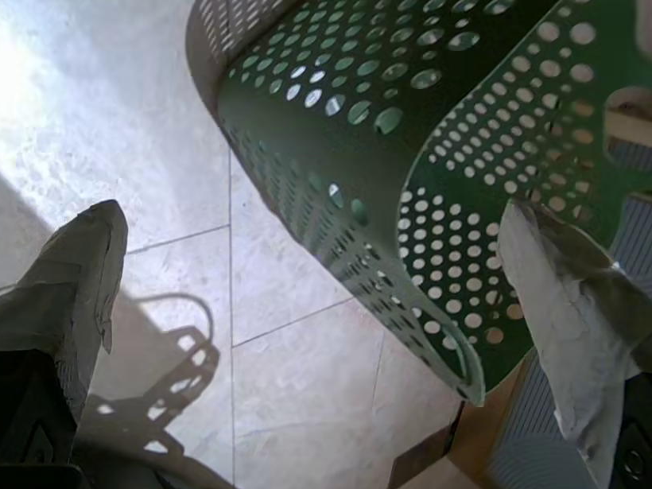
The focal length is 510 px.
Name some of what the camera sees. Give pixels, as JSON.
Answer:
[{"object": "green perforated laundry basket", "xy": [437, 108]}]

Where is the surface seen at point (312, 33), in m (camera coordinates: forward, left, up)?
(0.490, 0.014, 0.201)

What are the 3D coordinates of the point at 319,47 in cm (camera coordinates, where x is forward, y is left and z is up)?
(46.4, 0.7, 17.8)

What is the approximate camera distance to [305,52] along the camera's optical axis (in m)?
0.468

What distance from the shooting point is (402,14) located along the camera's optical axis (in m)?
0.429

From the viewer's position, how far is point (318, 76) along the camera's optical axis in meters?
0.431

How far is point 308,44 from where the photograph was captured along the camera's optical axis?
1.578 ft

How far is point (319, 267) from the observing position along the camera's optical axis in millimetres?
810

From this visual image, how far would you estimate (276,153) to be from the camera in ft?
1.524

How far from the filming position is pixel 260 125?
0.477 m

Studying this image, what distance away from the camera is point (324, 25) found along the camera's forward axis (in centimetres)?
48.9
